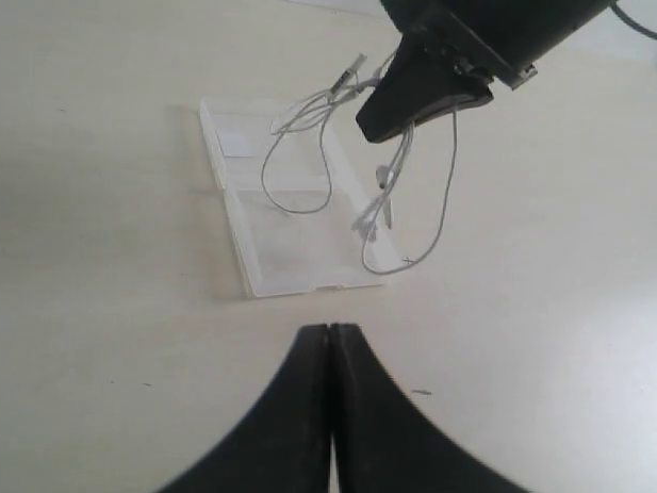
Question: Can you tell how far pixel 165,232 is from the camera? Reply in plain English.
Answer: The camera is separated from pixel 165,232 by 0.343 m.

Question: So how far away from us is pixel 597,48 in this picture? Reply in plain English.
Answer: The camera is separated from pixel 597,48 by 0.852 m.

Question: Find the real distance, not the image one, between pixel 137,191 and pixel 570,440. Reply in plain English.
Answer: The Euclidean distance from pixel 137,191 to pixel 570,440 measures 0.331 m.

Question: i need the depth for pixel 27,83
Reply in plain English.
Answer: As far as I can tell, pixel 27,83 is 0.383 m from the camera.

Question: Pixel 137,191: more than 0.67 m from the lens or not?
Answer: nope

Question: Give an estimate of the distance between pixel 291,241 and pixel 27,83. Reply in plain English.
Answer: Straight-line distance, pixel 291,241 to pixel 27,83: 0.228 m.

Question: How much distance lies between pixel 603,184 and pixel 165,232, point to point? Reply in plain English.
Answer: Between pixel 603,184 and pixel 165,232, the distance is 0.484 m.

